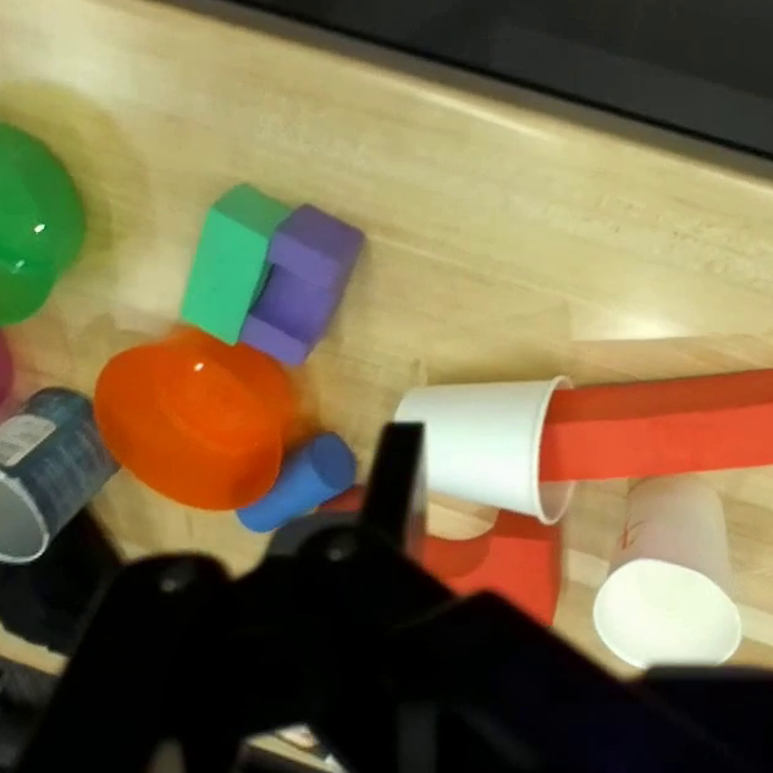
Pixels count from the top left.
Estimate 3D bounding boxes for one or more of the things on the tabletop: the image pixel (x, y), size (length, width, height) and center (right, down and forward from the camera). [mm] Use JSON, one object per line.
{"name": "purple block", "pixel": [320, 248], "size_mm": [42, 21, 40], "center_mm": [-33, -76, 485]}
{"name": "green block", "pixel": [230, 268], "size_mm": [77, 38, 39], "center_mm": [-78, -69, 509]}
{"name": "purple block", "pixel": [291, 314], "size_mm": [45, 41, 40], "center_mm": [-49, -46, 512]}
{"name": "orange bowl", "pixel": [203, 421], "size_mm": [124, 114, 46], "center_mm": [-112, 13, 574]}

